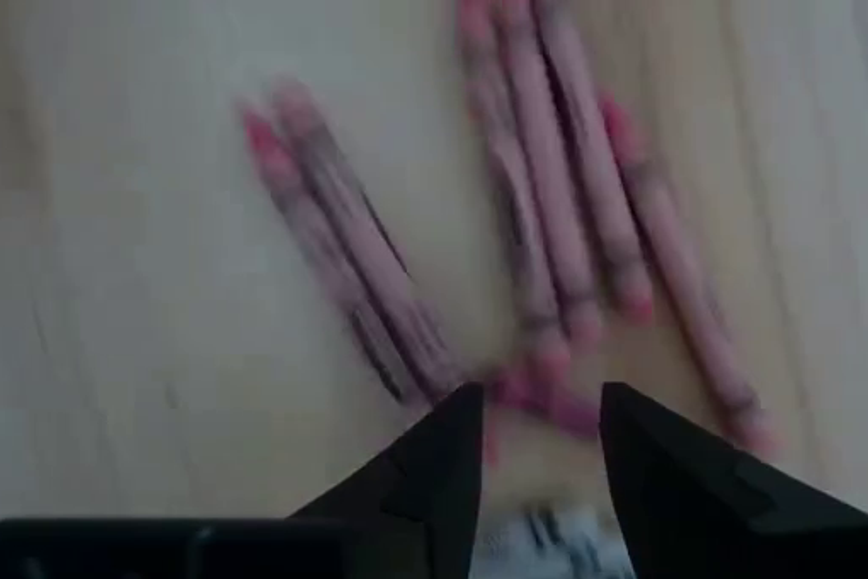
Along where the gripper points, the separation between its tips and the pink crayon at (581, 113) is 4.5 centimetres.
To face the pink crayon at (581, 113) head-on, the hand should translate 1.0 centimetres to the right and 5.3 centimetres up.
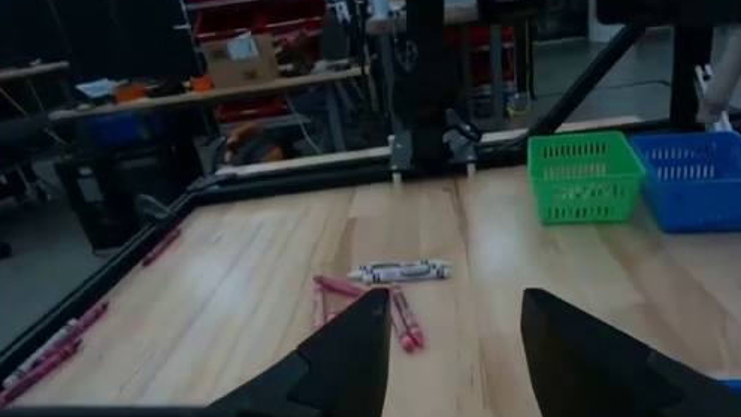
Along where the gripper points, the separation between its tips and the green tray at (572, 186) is 37.4 centimetres.
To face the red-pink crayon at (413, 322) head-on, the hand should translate 1.8 centimetres to the left and 14.8 centimetres down.
